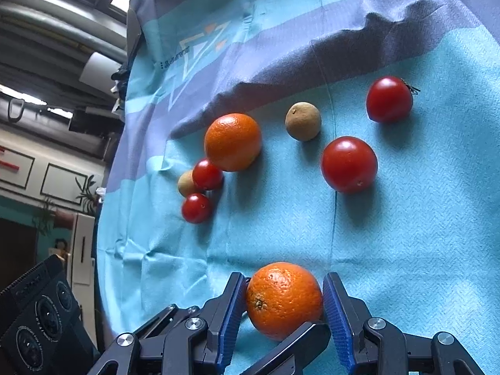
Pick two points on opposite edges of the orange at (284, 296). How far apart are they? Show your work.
Physical size ≈ 3.8 cm
Opposite edges: (248, 316), (316, 279)
Size in the image = sqrt((316 - 248)^2 + (316 - 279)^2) = 77 px
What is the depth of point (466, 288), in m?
0.084
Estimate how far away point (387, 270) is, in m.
0.112
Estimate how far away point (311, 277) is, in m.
0.115
